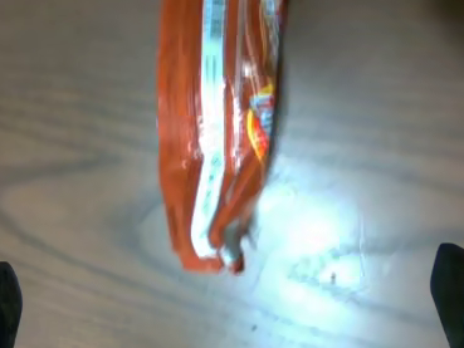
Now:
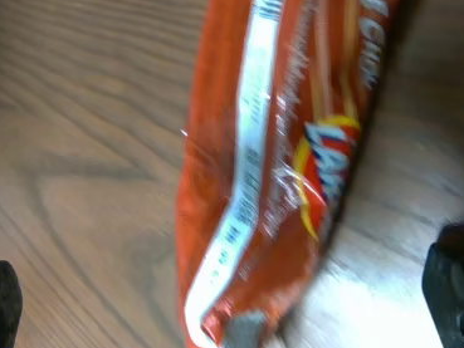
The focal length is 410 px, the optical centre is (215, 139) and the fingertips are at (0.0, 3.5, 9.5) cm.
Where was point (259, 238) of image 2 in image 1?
[230, 173]
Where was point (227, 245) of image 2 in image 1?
[209, 184]
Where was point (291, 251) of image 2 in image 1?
[249, 177]
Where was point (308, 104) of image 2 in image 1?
[249, 85]
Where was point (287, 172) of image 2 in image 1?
[241, 130]
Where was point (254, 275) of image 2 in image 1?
[233, 197]
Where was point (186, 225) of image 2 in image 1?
[172, 181]
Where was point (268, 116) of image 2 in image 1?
[225, 95]
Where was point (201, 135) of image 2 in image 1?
[173, 119]
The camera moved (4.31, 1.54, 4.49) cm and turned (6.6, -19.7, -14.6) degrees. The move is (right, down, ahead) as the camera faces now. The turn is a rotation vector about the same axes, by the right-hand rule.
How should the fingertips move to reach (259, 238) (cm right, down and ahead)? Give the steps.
Same point in image 1: (230, 173)
Lens distortion: small
With the camera's turn undone = (230, 173) rotated by (-6.6, 19.7, 14.6) degrees = (362, 247)
Parallax in x = 362 − 259 = 103 px
Pixels from centre = 362 − 215 = 147 px
Depth = (focal length × move right − pixels from centre × move ahead) ÷ parallax = (410 × 4.31 − 147 × 4.49) ÷ 103 = (1767.1 − 660.03) ÷ 103 = 1107.07 ÷ 103 = 10.7 cm
Right of the camera = (x − centre x) × depth ÷ focal length = (259 − 215) × 10.7 ÷ 410 = 1.1 cm
Down from the camera = (y − centre y) × depth ÷ focal length = (238 − 139) × 10.7 ÷ 410 = 2.6 cm
From the fingertips = (right, down, depth) − fingertips = (1.1, 2.6, 10.7) − (0.0, 3.5, 9.5) = (1.1, -0.9, 1.2) cm
If I closed now, would that point be between the fingertips? no
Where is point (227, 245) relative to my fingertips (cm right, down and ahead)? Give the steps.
Same point in image 1: (209, 184)
Lens distortion: small
With the camera's turn undone = (209, 184) rotated by (-6.6, 19.7, 14.6) degrees = (336, 252)
Parallax in x = 336 − 227 = 109 px
Pixels from centre = 336 − 215 = 121 px
Depth = (focal length × move right − pixels from centre × move ahead) ÷ parallax = (410 × 4.31 − 121 × 4.49) ÷ 109 = (1767.1 − 543.29) ÷ 109 = 1223.81 ÷ 109 = 11.2 cm
Right of the camera = (x − centre x) × depth ÷ focal length = (227 − 215) × 11.2 ÷ 410 = 0.3 cm
Down from the camera = (y − centre y) × depth ÷ focal length = (245 − 139) × 11.2 ÷ 410 = 2.9 cm
From the fingertips = (right, down, depth) − fingertips = (0.3, 2.9, 11.2) − (0.0, 3.5, 9.5) = (0.3, -0.6, 1.7) cm
If I closed now, would that point be between the fingertips? no
